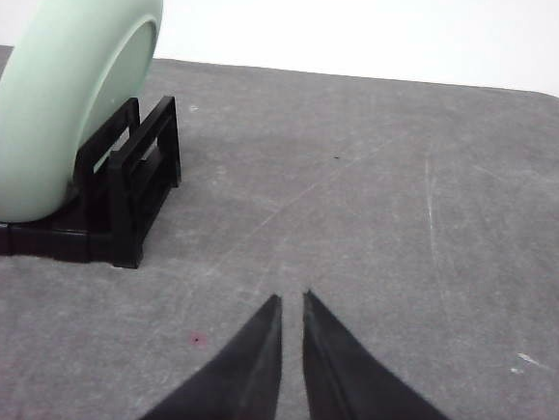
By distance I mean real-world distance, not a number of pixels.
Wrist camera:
Distance (the point at column 423, row 344, the point at column 179, row 289)	16 cm
the point at column 236, row 279 observed depth	30 cm
the point at column 322, row 69 z-depth	70 cm
d(the point at column 82, row 376, the point at column 236, row 279)	11 cm
estimated depth of the point at column 191, row 418	7 cm
depth reading for the point at column 179, row 289	29 cm
